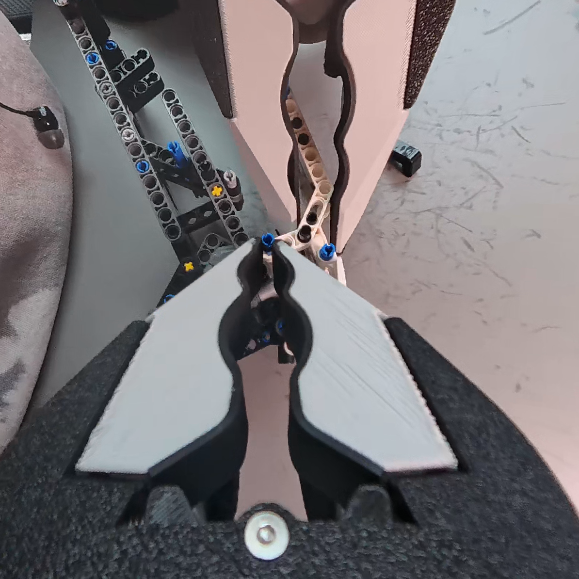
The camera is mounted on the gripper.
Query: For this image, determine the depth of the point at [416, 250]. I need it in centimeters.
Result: 22.2 centimeters
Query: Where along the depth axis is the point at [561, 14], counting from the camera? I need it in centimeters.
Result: 25.3 centimeters
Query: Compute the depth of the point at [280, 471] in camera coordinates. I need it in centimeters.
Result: 19.8 centimeters
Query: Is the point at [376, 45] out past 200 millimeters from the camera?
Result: nope
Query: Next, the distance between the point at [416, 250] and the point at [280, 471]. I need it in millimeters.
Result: 138 millimeters
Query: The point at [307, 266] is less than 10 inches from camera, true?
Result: yep
